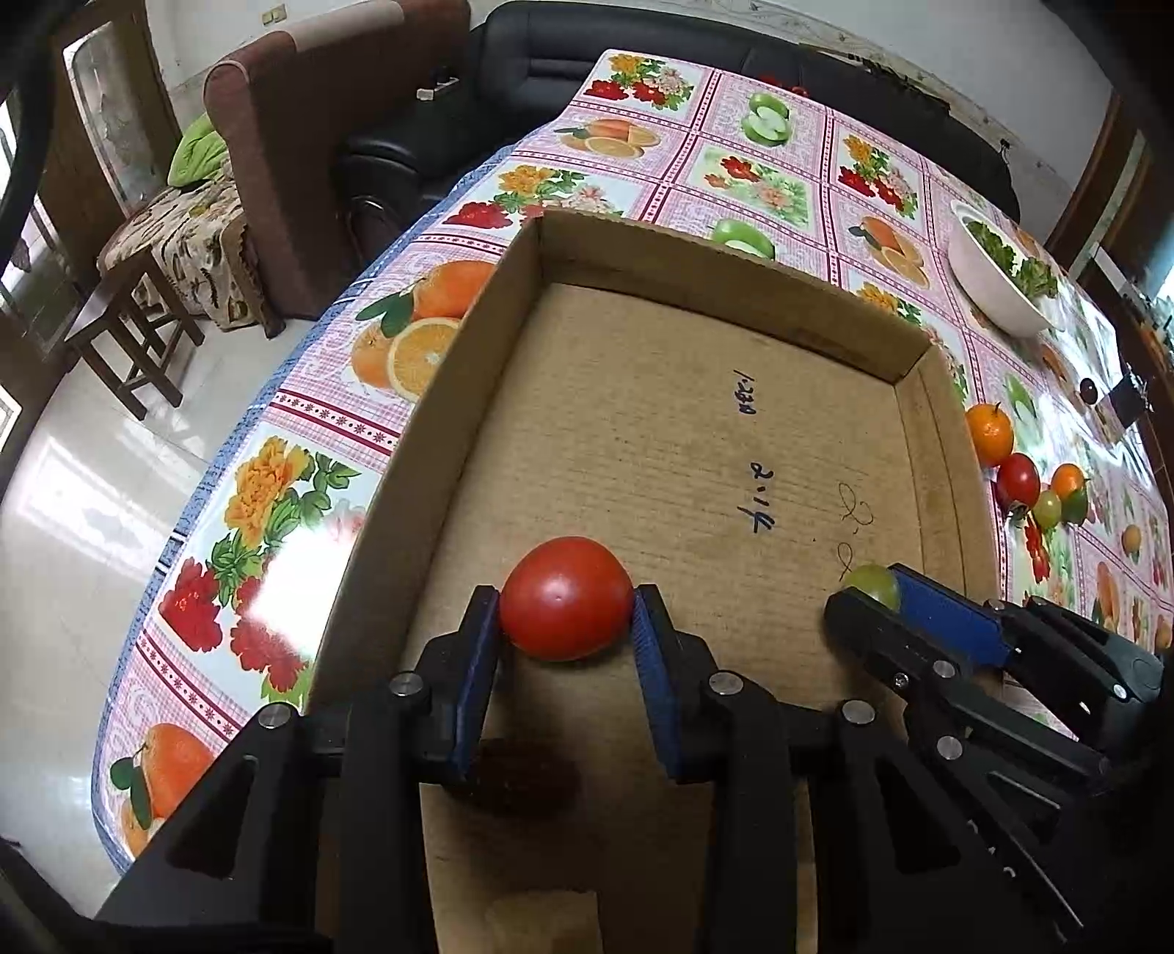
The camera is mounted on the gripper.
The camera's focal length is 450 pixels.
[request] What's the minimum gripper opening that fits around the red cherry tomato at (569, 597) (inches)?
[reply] 1.4 in
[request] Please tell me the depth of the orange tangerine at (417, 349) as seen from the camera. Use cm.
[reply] 17.7 cm
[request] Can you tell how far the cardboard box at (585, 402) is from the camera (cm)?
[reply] 16.7 cm
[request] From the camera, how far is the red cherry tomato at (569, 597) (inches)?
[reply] 4.1 in
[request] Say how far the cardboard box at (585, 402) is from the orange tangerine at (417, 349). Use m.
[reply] 0.074 m
